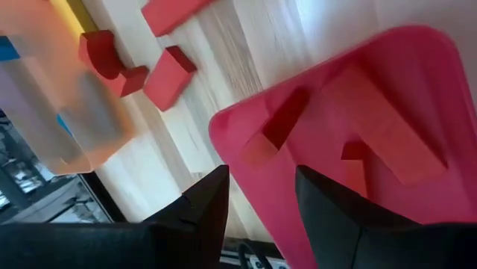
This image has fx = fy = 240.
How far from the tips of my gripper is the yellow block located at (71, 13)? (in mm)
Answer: 255 mm
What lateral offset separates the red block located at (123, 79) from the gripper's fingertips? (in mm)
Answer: left 123 mm
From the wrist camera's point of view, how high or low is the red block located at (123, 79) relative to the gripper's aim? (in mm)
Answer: up 28 mm
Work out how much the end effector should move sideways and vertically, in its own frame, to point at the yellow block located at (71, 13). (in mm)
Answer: left 176 mm; up 89 mm
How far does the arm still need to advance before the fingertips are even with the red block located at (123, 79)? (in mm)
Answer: 138 mm
